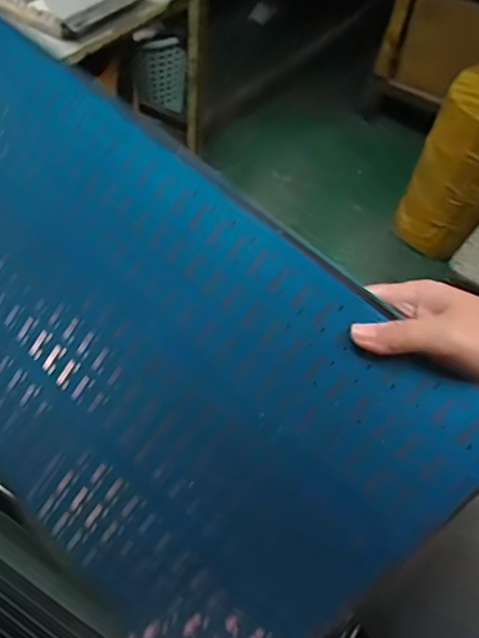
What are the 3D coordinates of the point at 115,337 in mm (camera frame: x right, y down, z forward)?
(-98, 15, 415)

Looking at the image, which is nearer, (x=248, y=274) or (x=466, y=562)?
(x=248, y=274)

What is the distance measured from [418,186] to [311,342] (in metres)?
0.980

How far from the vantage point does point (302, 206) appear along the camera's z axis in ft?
4.989

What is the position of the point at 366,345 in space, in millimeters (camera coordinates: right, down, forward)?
(78, 18, 351)

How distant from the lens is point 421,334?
0.339 meters

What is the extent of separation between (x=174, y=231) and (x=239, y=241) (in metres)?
0.052

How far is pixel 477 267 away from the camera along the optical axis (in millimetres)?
628

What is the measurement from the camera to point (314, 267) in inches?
14.59

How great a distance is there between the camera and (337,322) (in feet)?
1.191

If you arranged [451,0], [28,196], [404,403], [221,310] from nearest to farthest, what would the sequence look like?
[404,403], [221,310], [28,196], [451,0]

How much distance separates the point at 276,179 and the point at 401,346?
119.1cm

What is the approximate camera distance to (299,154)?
5.372 ft

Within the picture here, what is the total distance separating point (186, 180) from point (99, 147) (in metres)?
0.087

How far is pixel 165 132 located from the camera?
132.7cm

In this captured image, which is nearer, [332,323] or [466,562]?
[332,323]

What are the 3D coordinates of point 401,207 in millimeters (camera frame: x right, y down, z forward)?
(355, -242, 1295)

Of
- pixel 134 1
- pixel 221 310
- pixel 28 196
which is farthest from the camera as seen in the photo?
pixel 134 1

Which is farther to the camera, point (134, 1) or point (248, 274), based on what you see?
point (134, 1)

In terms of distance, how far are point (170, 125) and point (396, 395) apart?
112.6 centimetres

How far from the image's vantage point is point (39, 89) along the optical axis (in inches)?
18.09

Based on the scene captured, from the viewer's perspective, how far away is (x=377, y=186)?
1620 millimetres

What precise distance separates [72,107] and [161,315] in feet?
0.627
